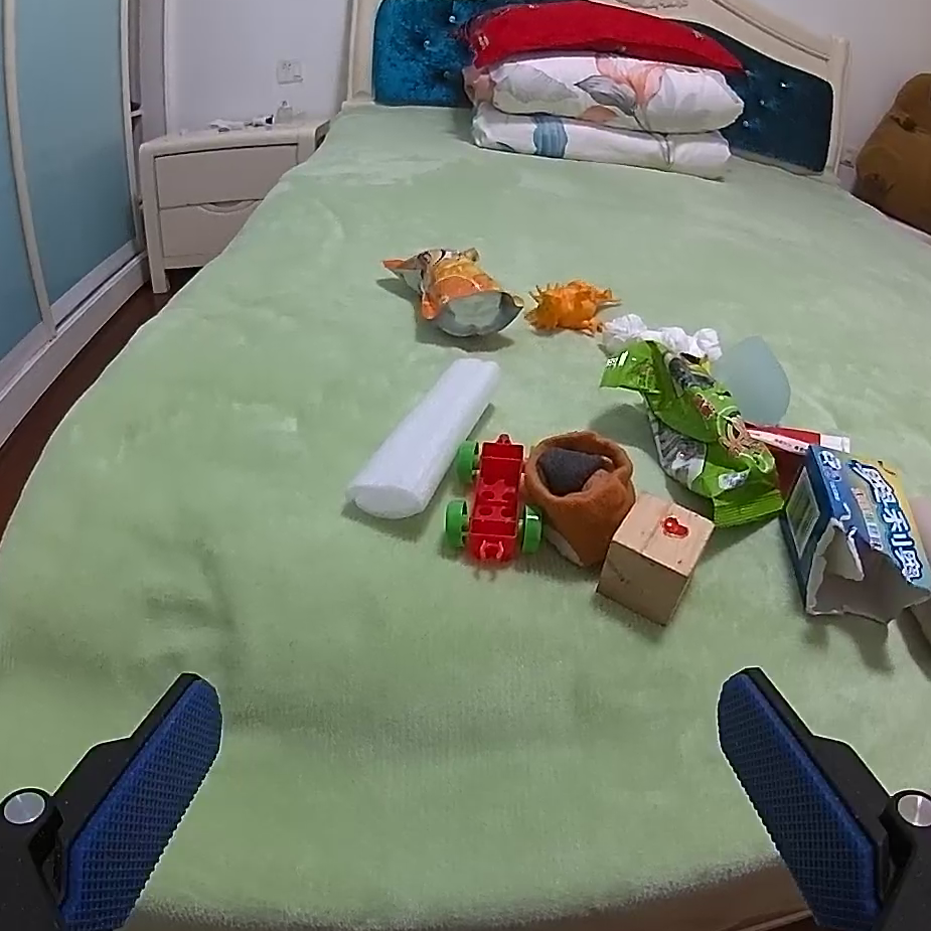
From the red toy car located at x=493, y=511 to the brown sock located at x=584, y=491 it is 4.0 cm.
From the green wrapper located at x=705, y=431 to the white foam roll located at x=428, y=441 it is 14.2 cm.
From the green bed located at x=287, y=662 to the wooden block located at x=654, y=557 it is 14.8 cm.
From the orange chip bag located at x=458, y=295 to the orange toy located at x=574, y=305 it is 10.5 cm.
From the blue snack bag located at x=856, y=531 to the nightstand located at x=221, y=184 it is 182.6 cm.
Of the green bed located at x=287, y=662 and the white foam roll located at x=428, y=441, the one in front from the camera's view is the green bed.
